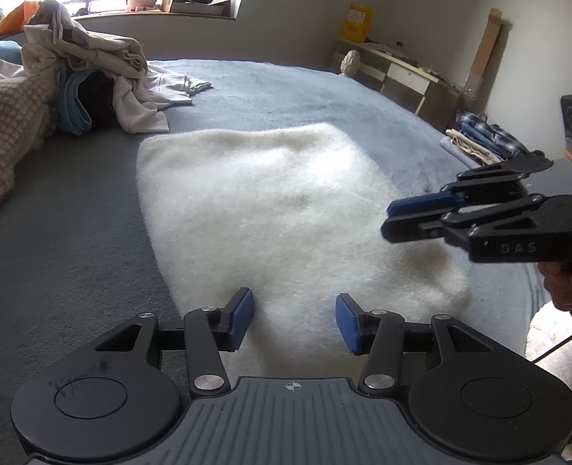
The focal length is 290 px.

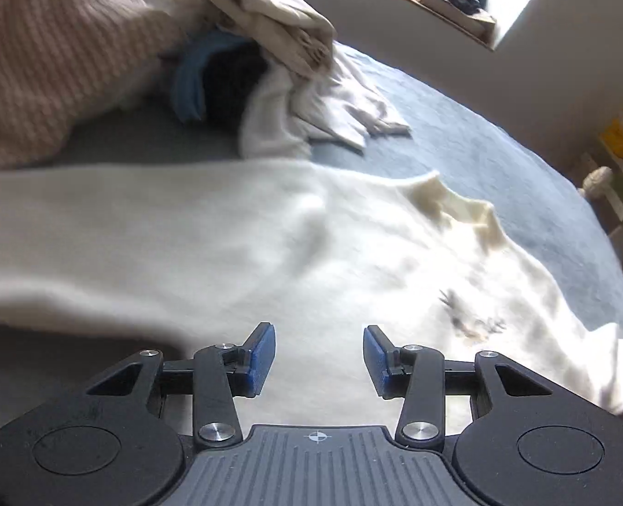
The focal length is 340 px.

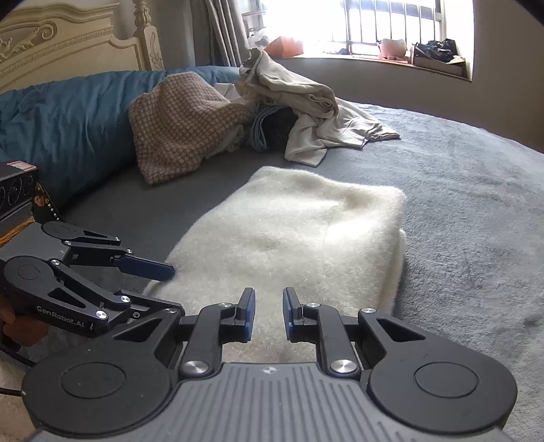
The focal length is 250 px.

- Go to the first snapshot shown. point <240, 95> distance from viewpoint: 57.6 cm
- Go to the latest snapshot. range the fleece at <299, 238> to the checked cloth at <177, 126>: 44.0 cm
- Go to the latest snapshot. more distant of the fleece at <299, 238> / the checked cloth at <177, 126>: the checked cloth
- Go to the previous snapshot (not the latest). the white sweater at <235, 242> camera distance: 25.7 cm
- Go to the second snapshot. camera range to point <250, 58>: 35.2 cm
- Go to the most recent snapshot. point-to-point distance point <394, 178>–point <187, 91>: 51.0 cm
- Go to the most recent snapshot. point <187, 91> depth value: 53.1 cm
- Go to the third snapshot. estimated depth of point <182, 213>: 39.0 cm
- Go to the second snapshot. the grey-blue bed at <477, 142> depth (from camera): 63.2 cm
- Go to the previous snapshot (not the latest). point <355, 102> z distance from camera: 47.1 cm
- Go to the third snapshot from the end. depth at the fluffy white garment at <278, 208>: 22.0 cm
